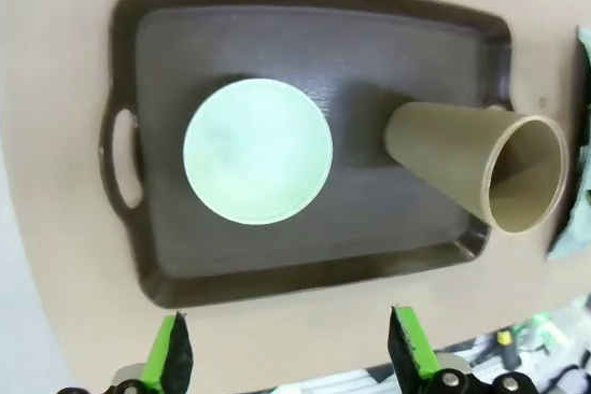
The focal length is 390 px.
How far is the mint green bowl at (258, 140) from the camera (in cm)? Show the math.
Actual size ≈ 11.5 cm
Edges: (183, 151), (332, 151)
Size in the image = 332 - 183 = 149 px
Distance = focal length · actual size / size in the image = 390 · 11.5 / 149 = 30.1 cm
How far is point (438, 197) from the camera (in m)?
0.430
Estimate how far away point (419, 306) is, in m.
0.487
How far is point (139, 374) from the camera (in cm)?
10.3
